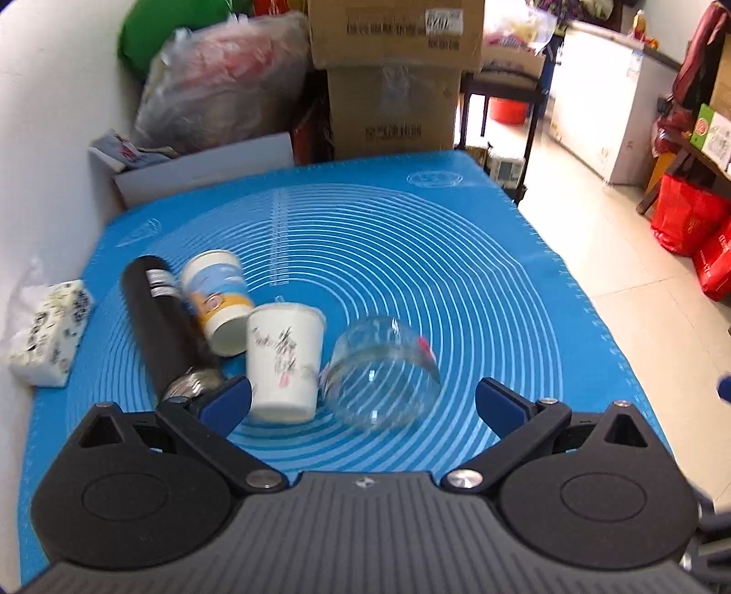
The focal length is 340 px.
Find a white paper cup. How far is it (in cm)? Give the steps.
Position in the image: (285, 332)
Endpoints: (281, 423), (288, 302)
Size in the image = √((288 - 281)² + (423 - 302)²) = 121 px
Real size ≈ 9.4 cm
Distance = focal length · real size / size in the image = 340 · 9.4 / 121 = 26.4 cm
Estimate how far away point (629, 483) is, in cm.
4.5
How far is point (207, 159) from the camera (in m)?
0.505
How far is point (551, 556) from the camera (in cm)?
3.5
